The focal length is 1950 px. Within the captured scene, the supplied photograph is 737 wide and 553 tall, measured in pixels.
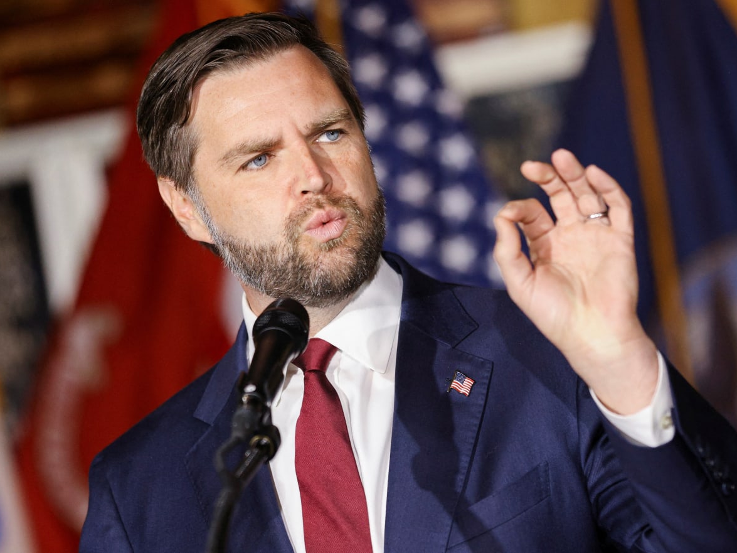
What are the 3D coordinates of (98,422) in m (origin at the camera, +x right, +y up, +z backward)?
(-0.91, -0.49, -6.56)

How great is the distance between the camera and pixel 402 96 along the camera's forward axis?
6835mm

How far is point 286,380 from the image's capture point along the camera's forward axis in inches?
120

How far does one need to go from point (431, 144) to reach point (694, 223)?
1.05 m

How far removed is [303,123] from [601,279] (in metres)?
0.71

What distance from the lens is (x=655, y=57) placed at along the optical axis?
254 inches

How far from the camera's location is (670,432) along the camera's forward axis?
2342mm

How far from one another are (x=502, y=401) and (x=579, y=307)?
43 cm

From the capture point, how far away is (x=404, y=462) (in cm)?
273

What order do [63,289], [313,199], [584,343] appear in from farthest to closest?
[63,289], [313,199], [584,343]

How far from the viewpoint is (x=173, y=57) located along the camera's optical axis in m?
3.16

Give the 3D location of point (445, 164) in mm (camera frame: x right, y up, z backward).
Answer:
(265, 386, -6730)

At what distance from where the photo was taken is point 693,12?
6.38 meters

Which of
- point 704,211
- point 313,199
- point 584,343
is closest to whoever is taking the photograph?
point 584,343

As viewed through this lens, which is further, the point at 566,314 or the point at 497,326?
the point at 497,326

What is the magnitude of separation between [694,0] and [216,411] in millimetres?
3700

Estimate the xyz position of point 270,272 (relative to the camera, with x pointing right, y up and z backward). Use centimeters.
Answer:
(-15, 1, -297)

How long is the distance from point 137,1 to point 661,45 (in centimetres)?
281

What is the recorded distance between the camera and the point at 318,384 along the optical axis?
2971 millimetres

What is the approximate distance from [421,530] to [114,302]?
4.21 m

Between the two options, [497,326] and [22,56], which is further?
[22,56]

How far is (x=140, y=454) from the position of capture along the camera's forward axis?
3.18m

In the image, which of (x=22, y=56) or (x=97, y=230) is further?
(x=22, y=56)
